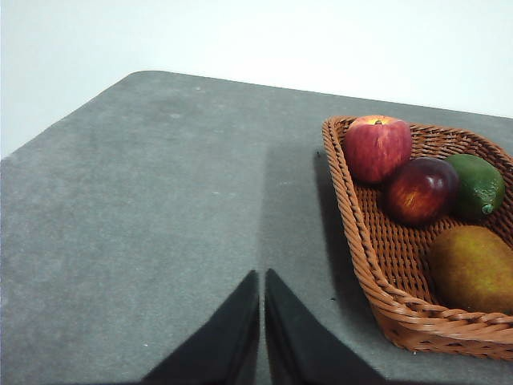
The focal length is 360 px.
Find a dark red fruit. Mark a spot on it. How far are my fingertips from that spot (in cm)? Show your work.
Where the fingertips would meet: pixel (265, 280), depth ≈ 12.3 cm
Dark red fruit: pixel (421, 190), depth ≈ 31.5 cm
Ahead = object depth - fingertip depth = 31.5 - 12.3 = 19.2 cm
Right of the fingertips ≈ 13.6 cm
Down from the fingertips ≈ -3.2 cm
Total distance = √(ahead² + right² + down²) = √(19.2² + 13.6² + (-3.2)²) = 23.7 cm
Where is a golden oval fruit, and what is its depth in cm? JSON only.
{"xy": [473, 269], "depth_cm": 24.3}
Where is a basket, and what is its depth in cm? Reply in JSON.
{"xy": [377, 281], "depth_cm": 20.6}
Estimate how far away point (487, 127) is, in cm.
65.2
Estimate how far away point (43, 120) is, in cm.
73.6
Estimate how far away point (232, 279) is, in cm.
27.5
